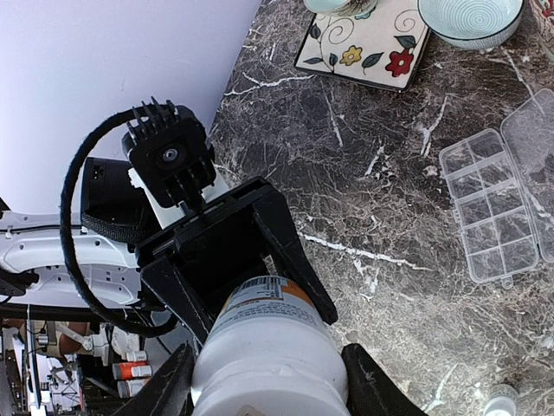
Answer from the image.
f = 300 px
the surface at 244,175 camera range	20 inches
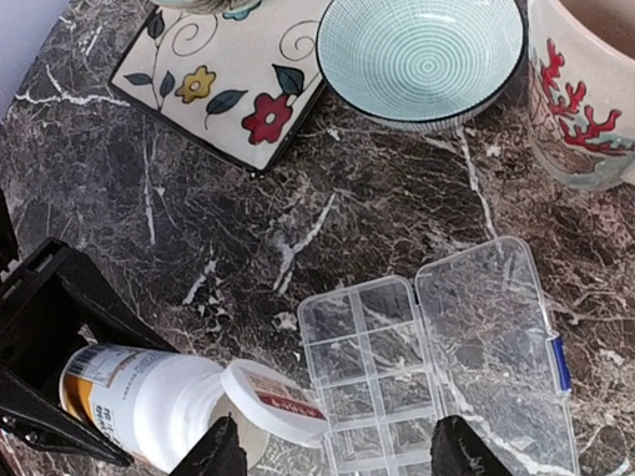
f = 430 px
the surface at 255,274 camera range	11 inches
